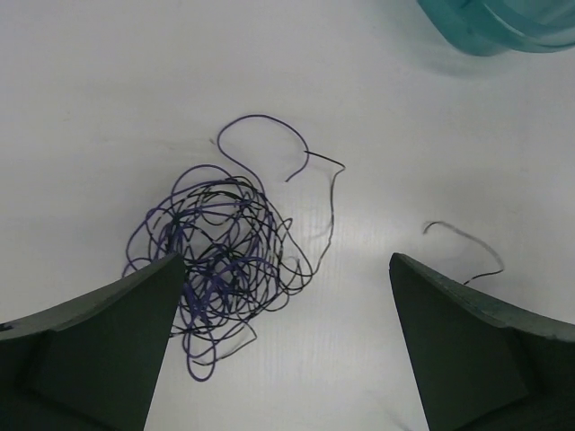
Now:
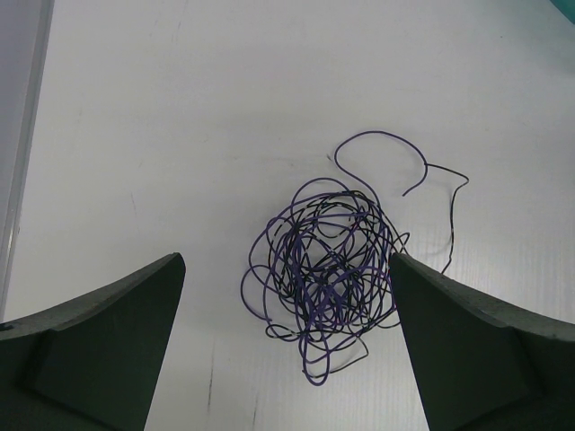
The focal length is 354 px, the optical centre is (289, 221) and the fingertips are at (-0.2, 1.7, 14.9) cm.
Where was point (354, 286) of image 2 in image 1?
[239, 276]
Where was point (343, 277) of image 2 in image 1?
[229, 267]
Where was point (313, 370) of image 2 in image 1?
[198, 365]
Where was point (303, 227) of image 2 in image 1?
[184, 218]
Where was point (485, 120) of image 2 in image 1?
[361, 109]
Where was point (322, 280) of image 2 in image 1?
[208, 270]
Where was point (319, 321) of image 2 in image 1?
[204, 311]
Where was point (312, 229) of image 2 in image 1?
[193, 221]
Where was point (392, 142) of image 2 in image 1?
[275, 126]
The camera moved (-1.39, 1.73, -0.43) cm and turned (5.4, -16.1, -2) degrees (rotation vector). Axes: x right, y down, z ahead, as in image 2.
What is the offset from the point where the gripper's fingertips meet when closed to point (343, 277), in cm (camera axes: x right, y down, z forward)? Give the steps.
Same point in image 1: (229, 267)
Lens distortion: small
Corrected for the turn = (229, 267) rotated by (-5.4, 16.1, 2) degrees = (327, 301)
Disparity in y = 301 − 277 = 24 px
Pixels from centre = 301 − 221 = 80 px
Depth = (focal length × move down − pixels from centre × move ahead) / disparity = (354 × 1.73 − 80 × (-0.43)) / 24 = (612.42 − (-34.4)) / 24 = 646.82 / 24 = 27.0 cm
Right of the camera = (x − centre x) × depth / focal length = (343 − 289) × 27.0 / 354 = 4.1 cm
Down from the camera = (y − centre y) × depth / focal length = (277 − 221) × 27.0 / 354 = 4.3 cm
From the fingertips = (right, down, depth) − fingertips = (4.1, 4.3, 27.0) − (-0.2, 1.7, 14.9) = (4.3, 2.6, 12.1) cm
Between the fingers? no
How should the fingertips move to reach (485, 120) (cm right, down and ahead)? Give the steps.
Same point in image 1: (361, 109)
Lens distortion: small
Corrected for the turn = (361, 109) rotated by (-5.4, 16.1, 2) degrees = (474, 140)
Disparity in y = 140 − 120 = 20 px
Pixels from centre = 140 − 221 = -81 px
Depth = (focal length × move down − pixels from centre × move ahead) / disparity = (354 × 1.73 − (-81) × (-0.43)) / 20 = (612.42 − 34.83) / 20 = 577.59 / 20 = 28.9 cm
Right of the camera ≈ 16.2 cm
Down from the camera ≈ -8.3 cm
From the fingertips = (right, down, depth) − fingertips = (16.2, -8.3, 28.9) − (-0.2, 1.7, 14.9) = (16.4, -10.0, 14.0) cm
Between the fingers? no
